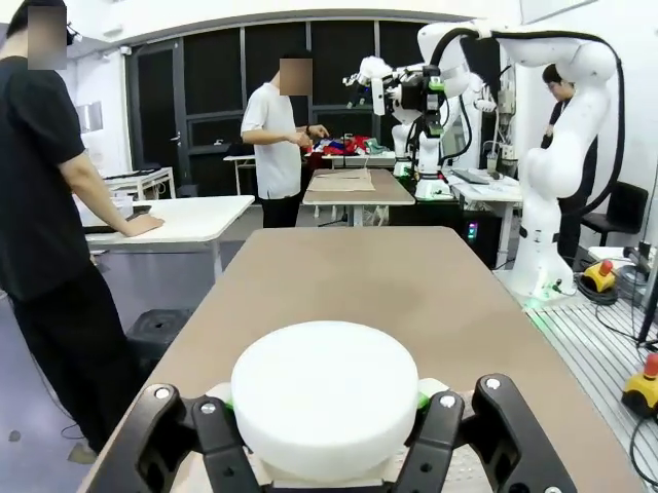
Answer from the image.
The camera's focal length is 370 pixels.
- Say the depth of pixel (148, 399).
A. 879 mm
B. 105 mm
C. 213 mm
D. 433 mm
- B. 105 mm
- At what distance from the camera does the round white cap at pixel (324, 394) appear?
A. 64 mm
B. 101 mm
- B. 101 mm
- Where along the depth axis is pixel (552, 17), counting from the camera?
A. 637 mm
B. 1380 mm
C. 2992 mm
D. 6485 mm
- C. 2992 mm
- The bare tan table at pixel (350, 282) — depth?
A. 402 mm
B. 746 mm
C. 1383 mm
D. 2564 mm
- B. 746 mm
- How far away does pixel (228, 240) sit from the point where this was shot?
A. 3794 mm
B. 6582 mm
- A. 3794 mm
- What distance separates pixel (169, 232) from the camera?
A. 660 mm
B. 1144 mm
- B. 1144 mm
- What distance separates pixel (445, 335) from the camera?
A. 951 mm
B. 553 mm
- B. 553 mm
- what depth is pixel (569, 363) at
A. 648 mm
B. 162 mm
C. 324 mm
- A. 648 mm
